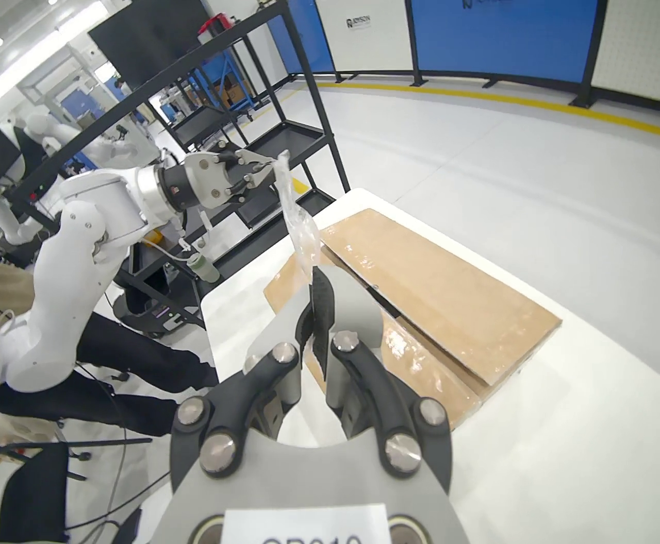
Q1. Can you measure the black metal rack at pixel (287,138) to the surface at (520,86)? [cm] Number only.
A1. 207.3

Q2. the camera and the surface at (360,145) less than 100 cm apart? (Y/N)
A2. N

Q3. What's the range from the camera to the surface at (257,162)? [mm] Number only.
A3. 357

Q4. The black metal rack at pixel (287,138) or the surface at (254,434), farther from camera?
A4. black metal rack at pixel (287,138)

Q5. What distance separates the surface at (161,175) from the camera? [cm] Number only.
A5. 32.4

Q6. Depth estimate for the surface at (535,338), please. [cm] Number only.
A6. 23.1

